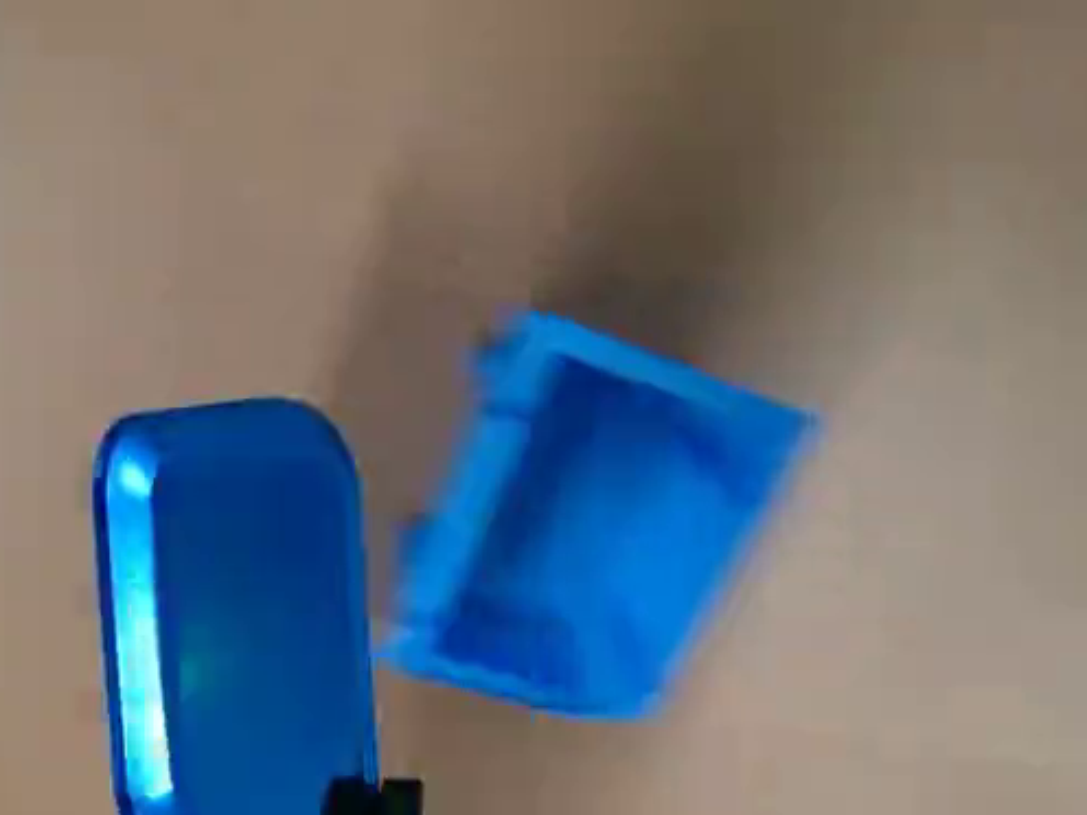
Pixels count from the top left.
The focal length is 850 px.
The real-world width of the small blue tray at (612,480) is close to twelve centimetres.
In camera coordinates, the small blue tray at (612,480) has a depth of thirty-nine centimetres.
